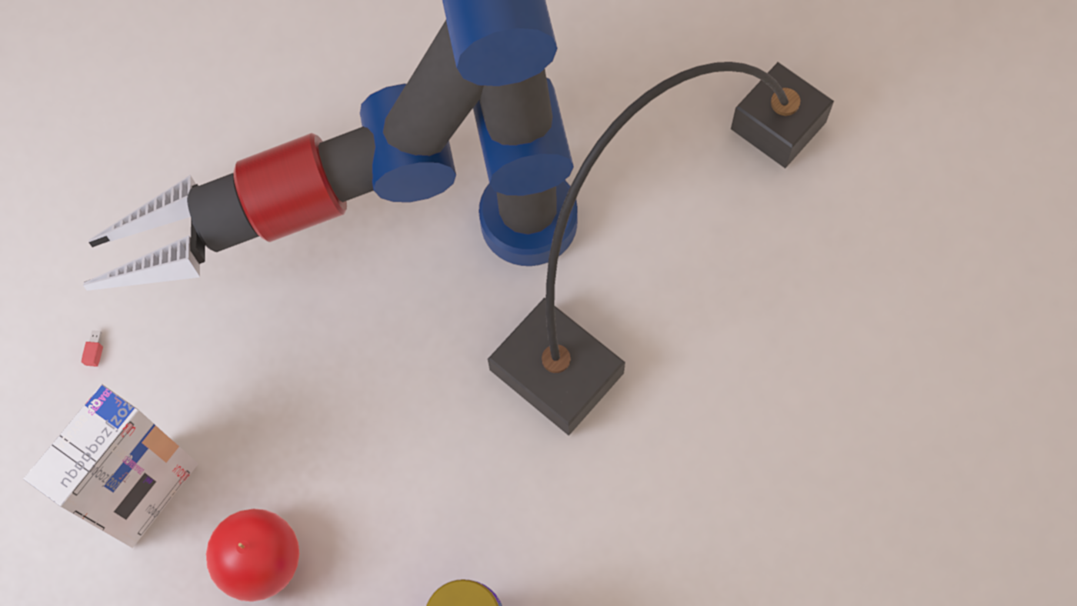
Not the pixel distance, the real one: how far is the box near x=112, y=467 from the plug near x=92, y=350?
1) 41cm
2) 81cm
3) 21cm
4) 159cm
3)
Length of the straight line joining pixel x=798, y=274 and pixel x=410, y=86?
1) 42cm
2) 15cm
3) 71cm
4) 25cm
1)
I'd like to know which is nearer the camera: the plug near x=92, y=350 or the box near x=112, y=467.
1) the box
2) the plug
1)
What is the depth value of pixel x=410, y=86?
1) 196cm
2) 381cm
3) 740cm
4) 101cm
4)
What's the depth of pixel x=696, y=262 in this frame?
1) 209cm
2) 122cm
2)
Next, the distance between pixel x=911, y=182 and pixel x=591, y=173.
1) 21cm
2) 62cm
3) 30cm
4) 43cm
3)
Next, the distance between pixel x=589, y=396 and pixel x=819, y=602.
1) 83cm
2) 26cm
3) 57cm
4) 38cm
2)
Checking: how far is pixel x=911, y=182 from my camera right now?
1) 39cm
2) 22cm
3) 69cm
4) 125cm
4)
